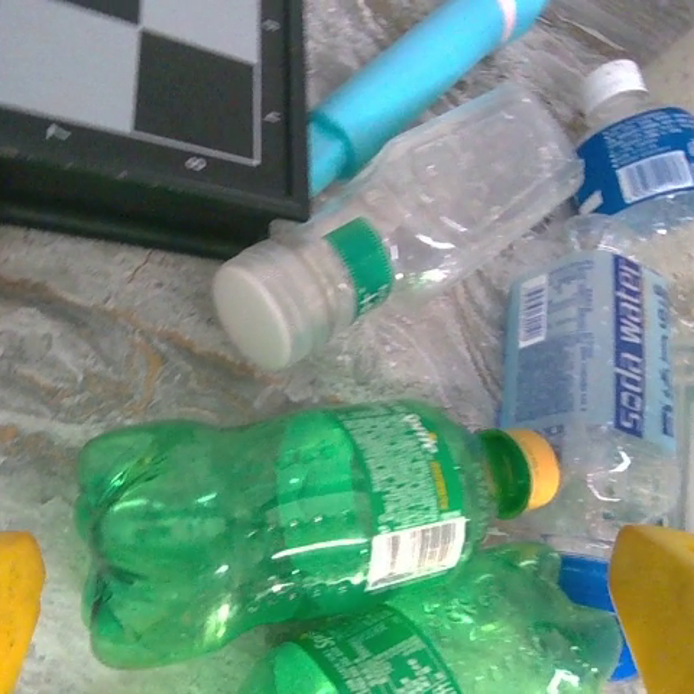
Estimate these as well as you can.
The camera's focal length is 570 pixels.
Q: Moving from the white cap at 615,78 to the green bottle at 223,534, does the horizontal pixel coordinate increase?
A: no
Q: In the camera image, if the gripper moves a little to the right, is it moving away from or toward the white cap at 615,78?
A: toward
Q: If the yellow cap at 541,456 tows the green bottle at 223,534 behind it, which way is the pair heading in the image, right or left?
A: right
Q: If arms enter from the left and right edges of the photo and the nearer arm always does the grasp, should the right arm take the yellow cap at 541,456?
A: yes
